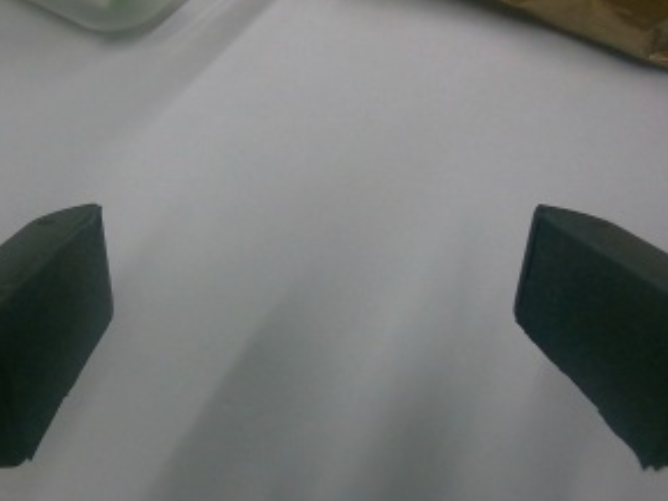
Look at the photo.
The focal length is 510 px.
Input: For the log: distance between pixel (x=441, y=344) and pixel (x=356, y=314) in cm?
Output: 2.3 cm
Input: Checking: how far is pixel (x=441, y=344) from my camera right now in cm?
Output: 13.3 cm
Input: Which has the lower depth value, pixel (x=177, y=103) or pixel (x=42, y=251)?
Output: pixel (x=42, y=251)
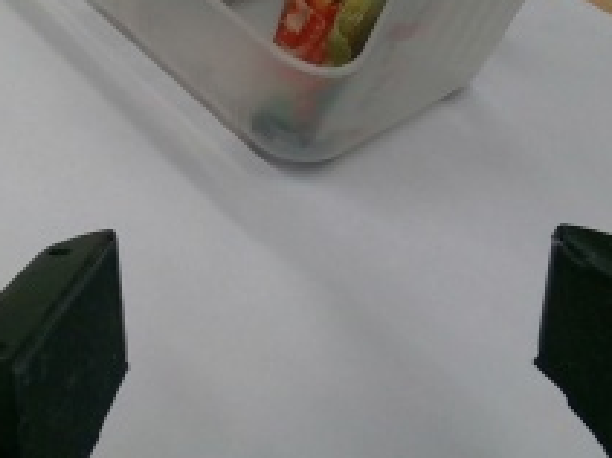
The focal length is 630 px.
Input: For the log: distance between pixel (x=137, y=244) and pixel (x=210, y=395) in cm?
Output: 5.7 cm
Input: Checking: how far is pixel (x=233, y=120) from my camera right now in cm?
Output: 23.8 cm
